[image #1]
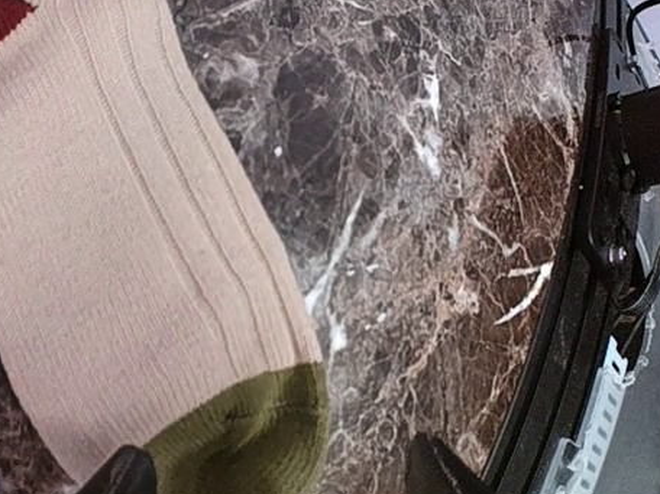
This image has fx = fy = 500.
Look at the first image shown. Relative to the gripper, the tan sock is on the left.
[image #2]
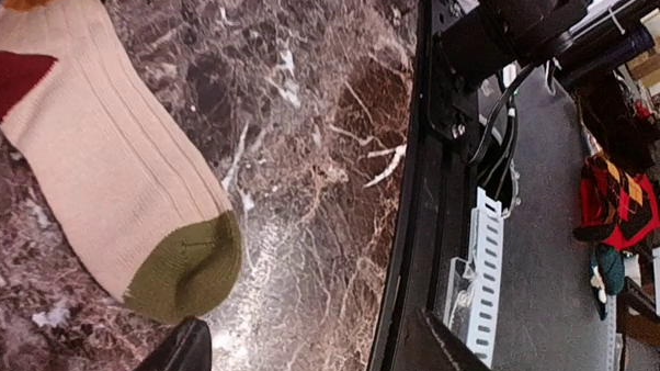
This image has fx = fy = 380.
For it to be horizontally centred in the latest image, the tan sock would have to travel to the right.
